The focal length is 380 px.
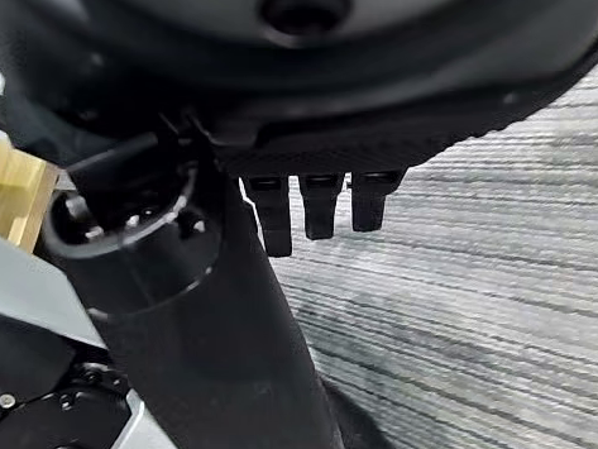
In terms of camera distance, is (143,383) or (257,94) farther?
(143,383)

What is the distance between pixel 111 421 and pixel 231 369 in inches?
2.16

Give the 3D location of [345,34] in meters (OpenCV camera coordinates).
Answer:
(0.005, -0.023, 0.050)

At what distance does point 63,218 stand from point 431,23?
0.066 meters

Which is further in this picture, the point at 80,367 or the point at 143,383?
the point at 80,367

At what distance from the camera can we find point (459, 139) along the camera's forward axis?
0.067 metres

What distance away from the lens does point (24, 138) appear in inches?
2.46

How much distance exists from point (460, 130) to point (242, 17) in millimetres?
36

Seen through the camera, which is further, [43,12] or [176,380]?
[176,380]

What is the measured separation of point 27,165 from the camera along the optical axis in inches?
16.07

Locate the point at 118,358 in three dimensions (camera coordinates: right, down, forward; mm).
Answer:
(-36, 26, 72)

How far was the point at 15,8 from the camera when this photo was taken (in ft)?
0.152

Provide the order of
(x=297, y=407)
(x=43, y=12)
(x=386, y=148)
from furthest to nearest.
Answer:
1. (x=297, y=407)
2. (x=386, y=148)
3. (x=43, y=12)

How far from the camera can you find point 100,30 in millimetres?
46

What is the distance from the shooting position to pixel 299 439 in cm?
9.9

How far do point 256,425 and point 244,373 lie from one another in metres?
0.018

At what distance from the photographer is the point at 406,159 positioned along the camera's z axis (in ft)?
0.242

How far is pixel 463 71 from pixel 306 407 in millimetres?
82

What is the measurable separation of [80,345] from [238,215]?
0.243 feet

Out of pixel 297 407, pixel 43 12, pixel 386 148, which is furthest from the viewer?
pixel 297 407

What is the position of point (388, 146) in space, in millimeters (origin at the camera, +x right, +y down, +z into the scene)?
(15, -13, 68)

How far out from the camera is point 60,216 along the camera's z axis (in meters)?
0.069

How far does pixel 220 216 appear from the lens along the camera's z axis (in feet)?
0.232
